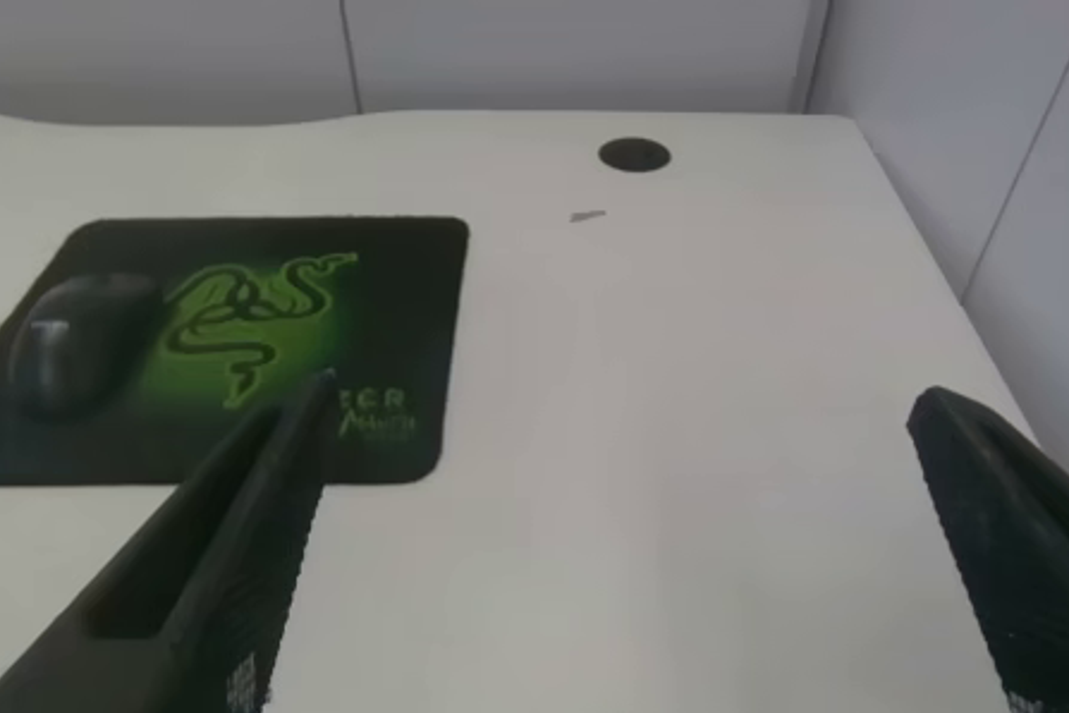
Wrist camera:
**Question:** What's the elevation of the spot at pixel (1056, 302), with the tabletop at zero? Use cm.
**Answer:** around 4.0 cm

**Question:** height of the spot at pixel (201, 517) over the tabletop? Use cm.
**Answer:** around 21.8 cm

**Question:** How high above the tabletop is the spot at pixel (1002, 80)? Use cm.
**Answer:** around 10.9 cm

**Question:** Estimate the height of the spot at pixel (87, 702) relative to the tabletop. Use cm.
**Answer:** around 22.7 cm

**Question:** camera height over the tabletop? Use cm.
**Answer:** around 29.5 cm

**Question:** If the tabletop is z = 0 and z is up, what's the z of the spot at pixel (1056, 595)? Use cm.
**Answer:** around 21.6 cm

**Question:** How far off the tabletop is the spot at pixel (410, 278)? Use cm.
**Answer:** around 0.0 cm

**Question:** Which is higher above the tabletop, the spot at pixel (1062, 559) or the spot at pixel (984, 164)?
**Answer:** the spot at pixel (1062, 559)

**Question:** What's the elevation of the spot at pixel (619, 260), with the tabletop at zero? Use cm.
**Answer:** around 0.0 cm

